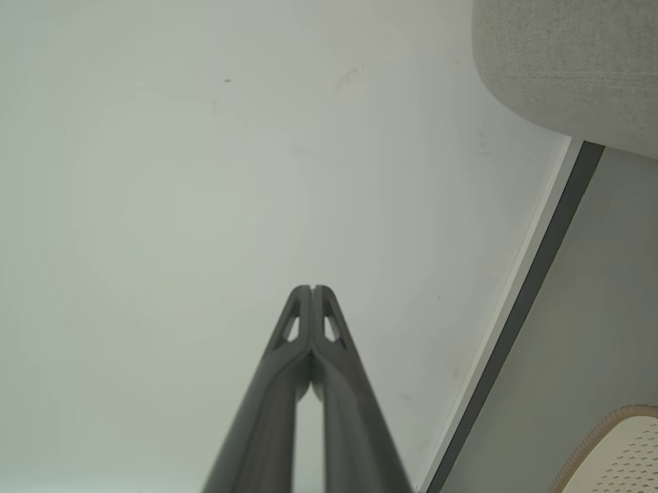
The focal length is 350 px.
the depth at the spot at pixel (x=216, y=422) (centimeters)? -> 74.7 cm
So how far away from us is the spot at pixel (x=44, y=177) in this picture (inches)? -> 20.0 in
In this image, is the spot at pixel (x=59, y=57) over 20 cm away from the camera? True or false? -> true
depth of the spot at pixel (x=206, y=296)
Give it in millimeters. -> 615 mm
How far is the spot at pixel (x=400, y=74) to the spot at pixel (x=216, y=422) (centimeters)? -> 77.4 cm
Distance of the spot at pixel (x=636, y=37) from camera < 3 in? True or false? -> false
